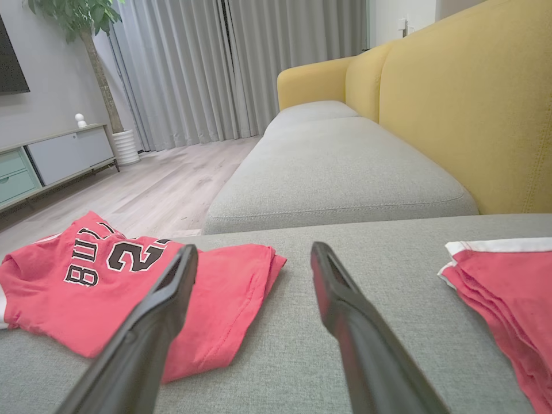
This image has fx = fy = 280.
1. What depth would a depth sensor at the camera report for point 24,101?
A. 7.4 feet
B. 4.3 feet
A
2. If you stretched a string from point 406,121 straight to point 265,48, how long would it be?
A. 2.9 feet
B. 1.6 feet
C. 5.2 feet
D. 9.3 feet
D
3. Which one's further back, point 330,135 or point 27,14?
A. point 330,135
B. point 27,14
B
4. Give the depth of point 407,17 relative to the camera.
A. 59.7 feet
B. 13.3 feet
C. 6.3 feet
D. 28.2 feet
C
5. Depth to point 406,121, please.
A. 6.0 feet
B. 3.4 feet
B
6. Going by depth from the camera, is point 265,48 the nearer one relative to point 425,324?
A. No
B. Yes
A
